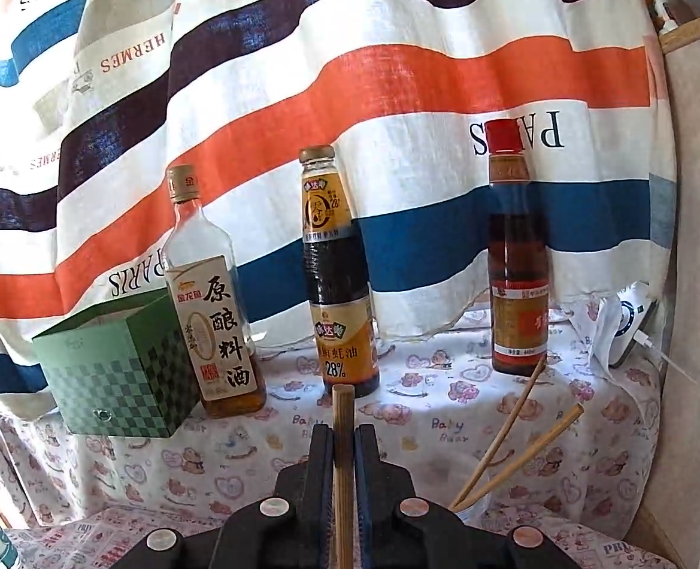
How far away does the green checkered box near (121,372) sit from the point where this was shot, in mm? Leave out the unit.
306
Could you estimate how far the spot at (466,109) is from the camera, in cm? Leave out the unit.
33
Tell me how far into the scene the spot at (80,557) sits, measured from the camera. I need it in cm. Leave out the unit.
27
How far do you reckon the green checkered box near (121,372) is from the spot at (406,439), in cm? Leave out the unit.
29
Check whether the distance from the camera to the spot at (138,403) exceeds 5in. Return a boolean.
True
